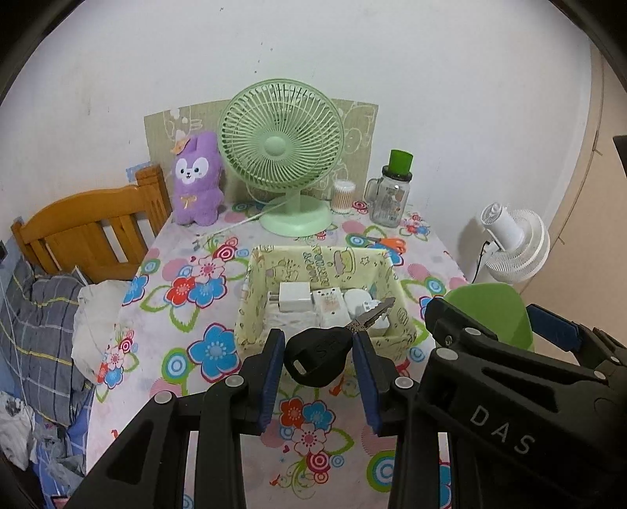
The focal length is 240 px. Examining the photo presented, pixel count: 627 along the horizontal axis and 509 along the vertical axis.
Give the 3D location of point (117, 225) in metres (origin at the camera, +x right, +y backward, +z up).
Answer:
(-0.621, -0.549, 0.152)

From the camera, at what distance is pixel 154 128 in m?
0.423

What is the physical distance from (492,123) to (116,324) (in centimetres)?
109.0

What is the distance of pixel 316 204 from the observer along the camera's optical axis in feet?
1.902

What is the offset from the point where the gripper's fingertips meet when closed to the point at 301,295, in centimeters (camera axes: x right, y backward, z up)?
(-2.1, -21.5, 0.5)

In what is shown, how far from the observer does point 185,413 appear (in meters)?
0.061

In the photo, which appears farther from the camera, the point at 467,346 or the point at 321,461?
the point at 321,461

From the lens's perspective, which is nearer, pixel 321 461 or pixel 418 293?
pixel 321 461

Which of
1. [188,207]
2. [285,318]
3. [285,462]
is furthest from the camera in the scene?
[188,207]

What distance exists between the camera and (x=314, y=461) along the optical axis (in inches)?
8.61

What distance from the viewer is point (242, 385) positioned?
7.3 cm

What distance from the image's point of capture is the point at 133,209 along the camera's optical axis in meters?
0.525

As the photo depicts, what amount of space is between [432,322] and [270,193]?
0.597 meters

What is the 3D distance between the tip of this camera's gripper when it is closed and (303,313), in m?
0.200

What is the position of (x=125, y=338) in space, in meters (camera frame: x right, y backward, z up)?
(-0.321, -0.299, -0.107)

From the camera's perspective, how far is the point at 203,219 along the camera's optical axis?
519 millimetres

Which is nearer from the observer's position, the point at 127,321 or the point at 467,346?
the point at 467,346

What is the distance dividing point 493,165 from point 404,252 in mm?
538

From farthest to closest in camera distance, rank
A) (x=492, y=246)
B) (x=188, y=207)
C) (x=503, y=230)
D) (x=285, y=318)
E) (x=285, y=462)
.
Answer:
(x=492, y=246), (x=503, y=230), (x=188, y=207), (x=285, y=318), (x=285, y=462)

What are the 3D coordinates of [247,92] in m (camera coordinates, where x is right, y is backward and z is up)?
(-0.108, -0.284, 0.281)

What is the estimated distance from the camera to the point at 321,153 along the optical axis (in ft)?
1.163

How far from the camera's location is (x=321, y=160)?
37.1 centimetres

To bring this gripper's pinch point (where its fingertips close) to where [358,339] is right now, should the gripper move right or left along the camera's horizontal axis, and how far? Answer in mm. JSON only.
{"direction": "right", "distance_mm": 20}

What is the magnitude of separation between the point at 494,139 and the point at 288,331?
0.837 m

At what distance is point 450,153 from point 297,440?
0.783 meters

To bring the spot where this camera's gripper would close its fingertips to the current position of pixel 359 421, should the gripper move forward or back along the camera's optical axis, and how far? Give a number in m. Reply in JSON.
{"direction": "forward", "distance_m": 0.127}
